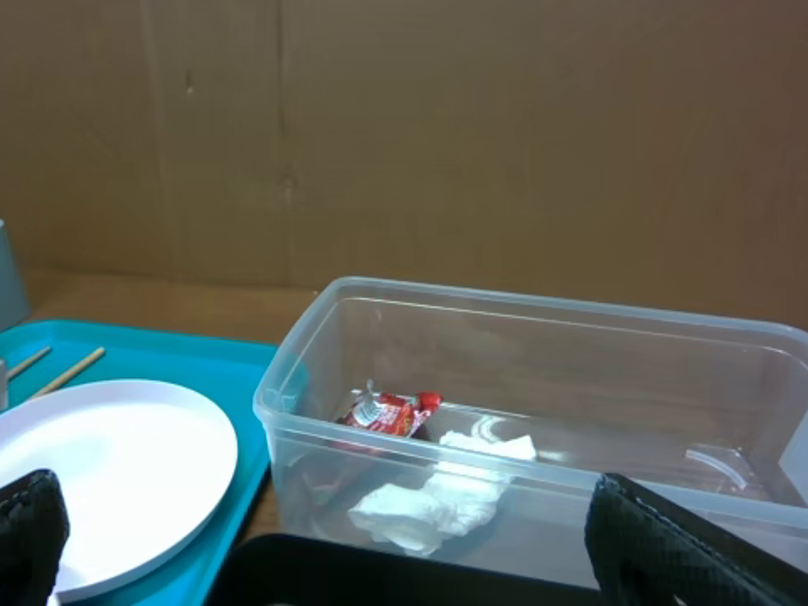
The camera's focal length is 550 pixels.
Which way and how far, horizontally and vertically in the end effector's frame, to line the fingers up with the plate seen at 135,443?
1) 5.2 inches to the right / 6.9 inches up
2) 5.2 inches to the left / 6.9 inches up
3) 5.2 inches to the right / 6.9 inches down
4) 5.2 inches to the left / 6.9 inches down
4) 5.2 inches to the left / 6.9 inches down
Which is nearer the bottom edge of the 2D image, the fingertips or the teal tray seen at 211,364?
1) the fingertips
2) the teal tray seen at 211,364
1) the fingertips
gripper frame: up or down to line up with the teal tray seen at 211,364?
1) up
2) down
2) down
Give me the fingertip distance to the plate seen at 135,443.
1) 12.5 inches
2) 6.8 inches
1) 12.5 inches
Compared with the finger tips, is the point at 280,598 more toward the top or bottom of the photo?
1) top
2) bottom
2) bottom
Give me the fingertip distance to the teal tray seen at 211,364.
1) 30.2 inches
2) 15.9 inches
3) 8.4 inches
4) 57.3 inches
2) 15.9 inches
